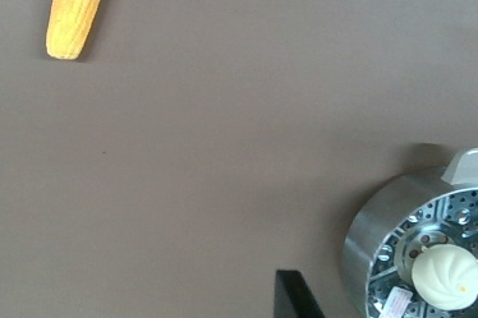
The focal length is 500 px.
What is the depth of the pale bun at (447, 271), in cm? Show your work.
Real span ≈ 7.7 cm
Opposite edges: (447, 244), (447, 310)
Apparent span = 310 − 244 = 66 px
Depth = focal length × real span / apparent span = 500 × 7.7 / 66 = 58.3 cm
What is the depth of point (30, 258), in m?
0.619
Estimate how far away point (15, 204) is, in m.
0.606
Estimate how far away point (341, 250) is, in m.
0.623
